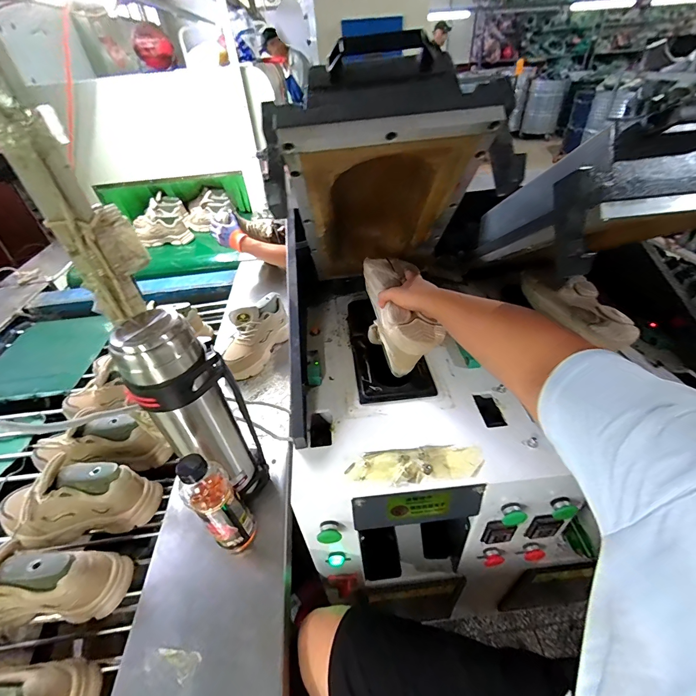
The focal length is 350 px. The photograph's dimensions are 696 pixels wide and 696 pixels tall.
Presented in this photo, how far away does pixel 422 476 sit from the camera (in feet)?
1.762

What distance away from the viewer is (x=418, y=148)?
437mm

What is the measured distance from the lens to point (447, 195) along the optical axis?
1.871 feet

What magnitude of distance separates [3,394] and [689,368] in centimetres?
177.1

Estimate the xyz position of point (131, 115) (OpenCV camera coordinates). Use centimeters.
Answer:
(-104.4, -112.1, 167.7)

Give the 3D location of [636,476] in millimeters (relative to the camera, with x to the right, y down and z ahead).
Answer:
(195, 87, 235)

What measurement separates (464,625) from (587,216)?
119.5 cm

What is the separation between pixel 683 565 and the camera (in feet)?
0.657

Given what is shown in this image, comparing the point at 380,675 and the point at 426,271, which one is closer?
the point at 380,675

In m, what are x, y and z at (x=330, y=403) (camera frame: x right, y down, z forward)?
(-0.033, 0.106, 0.662)

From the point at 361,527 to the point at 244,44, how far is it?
224.7 centimetres

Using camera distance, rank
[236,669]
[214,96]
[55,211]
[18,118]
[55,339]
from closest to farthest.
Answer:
[18,118] → [55,211] → [236,669] → [55,339] → [214,96]

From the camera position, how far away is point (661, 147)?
0.461 metres

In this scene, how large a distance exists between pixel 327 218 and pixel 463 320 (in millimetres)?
292

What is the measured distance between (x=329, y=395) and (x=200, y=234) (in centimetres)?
156.3

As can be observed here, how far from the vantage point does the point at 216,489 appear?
0.521 m

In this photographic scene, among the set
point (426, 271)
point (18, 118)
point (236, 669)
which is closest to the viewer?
point (18, 118)

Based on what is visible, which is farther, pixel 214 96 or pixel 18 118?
pixel 214 96

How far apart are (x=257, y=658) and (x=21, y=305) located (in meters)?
1.540

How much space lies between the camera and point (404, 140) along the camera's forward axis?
423mm

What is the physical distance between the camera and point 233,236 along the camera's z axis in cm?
124.2

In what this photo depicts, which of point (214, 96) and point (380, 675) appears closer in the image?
point (380, 675)

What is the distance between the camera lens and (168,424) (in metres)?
0.513
